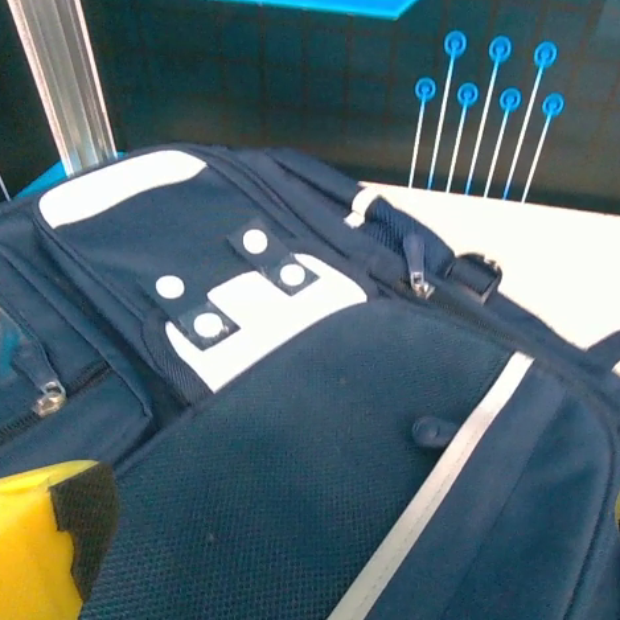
Would pushing the dark strap seen at <477, 275> to the left, as seen from the camera, move it toward the zipper seen at <54, 395>?
yes
When laying out callouts, which side of the zipper seen at <54, 395>, right or left, is nearer the gripper?
right
